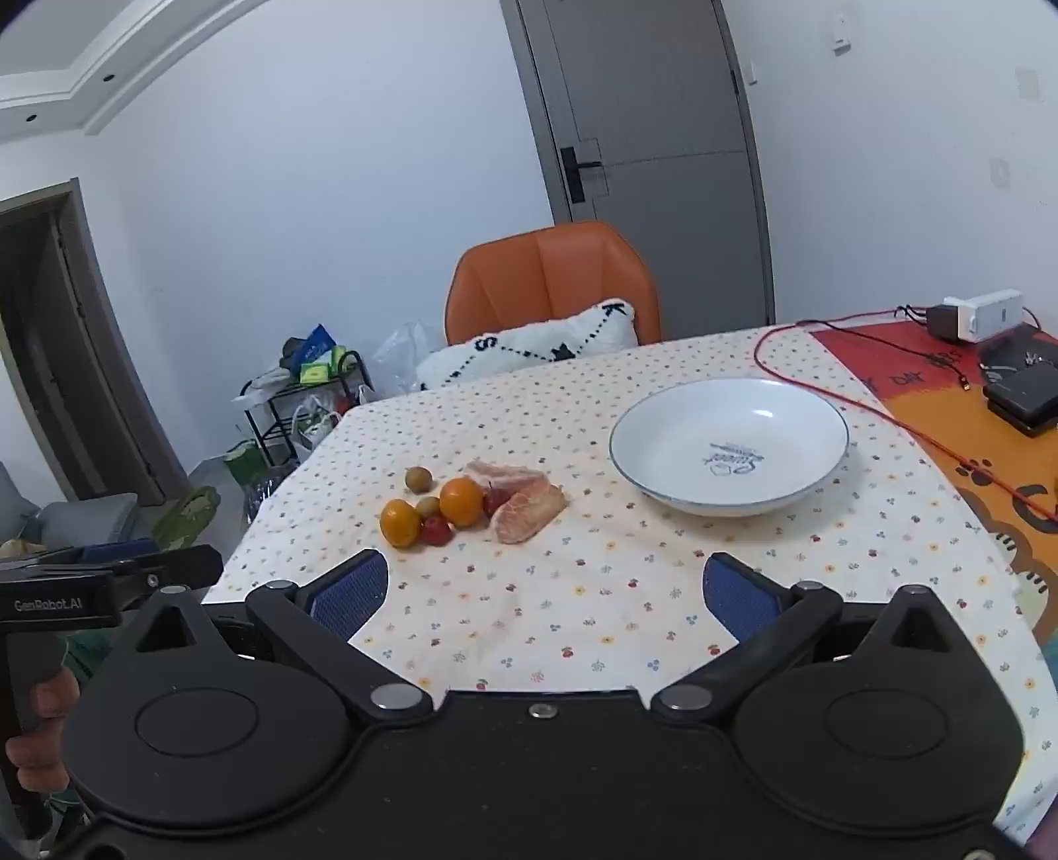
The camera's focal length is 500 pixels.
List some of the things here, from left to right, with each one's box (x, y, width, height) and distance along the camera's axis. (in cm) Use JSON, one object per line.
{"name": "black electronic device", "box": [53, 550, 973, 310], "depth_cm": 4.3}
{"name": "black metal rack", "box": [240, 350, 133, 116], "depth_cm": 212.0}
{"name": "small brown fruit", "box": [405, 466, 28, 28], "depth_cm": 49.2}
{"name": "small brown fruit", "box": [415, 496, 25, 25], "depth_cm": 43.2}
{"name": "white black pillow", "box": [417, 299, 221, 90], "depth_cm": 103.1}
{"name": "red fruit", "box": [419, 516, 34, 30], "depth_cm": 41.1}
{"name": "orange leather chair", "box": [445, 222, 216, 123], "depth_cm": 111.1}
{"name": "peeled pomelo segment", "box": [463, 459, 86, 35], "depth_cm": 44.8}
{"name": "red fruit", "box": [483, 486, 30, 33], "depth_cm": 43.0}
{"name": "peeled pomelo segment", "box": [492, 482, 76, 62], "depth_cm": 40.8}
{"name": "gray door", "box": [517, 0, 251, 339], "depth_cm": 168.4}
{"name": "white enamel plate", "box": [610, 378, 239, 139], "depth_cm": 42.9}
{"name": "black electronic device", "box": [925, 304, 38, 41], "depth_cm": 51.5}

